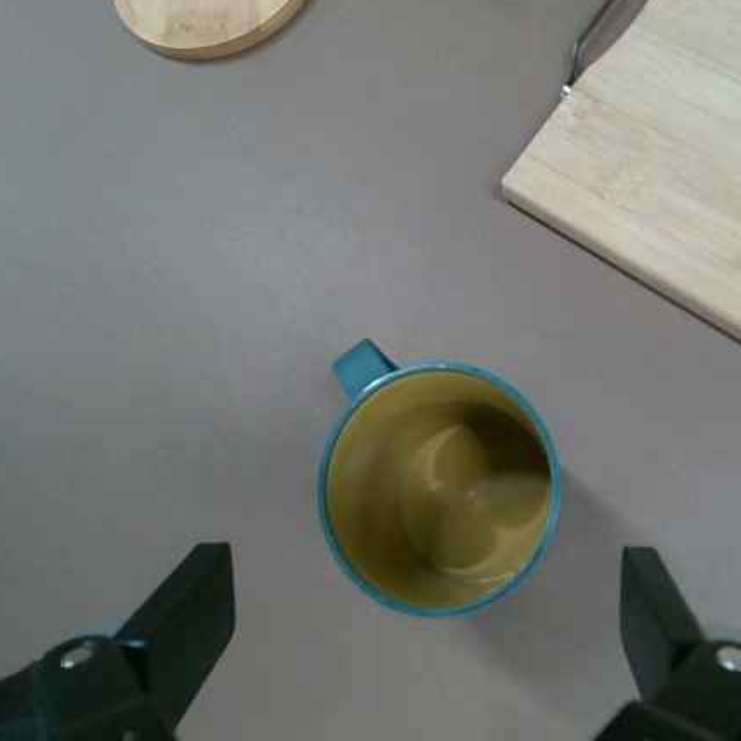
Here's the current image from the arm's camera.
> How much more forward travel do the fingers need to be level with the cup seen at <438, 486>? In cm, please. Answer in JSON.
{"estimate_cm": 15.0}
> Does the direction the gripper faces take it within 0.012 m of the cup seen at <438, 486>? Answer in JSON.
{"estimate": false}
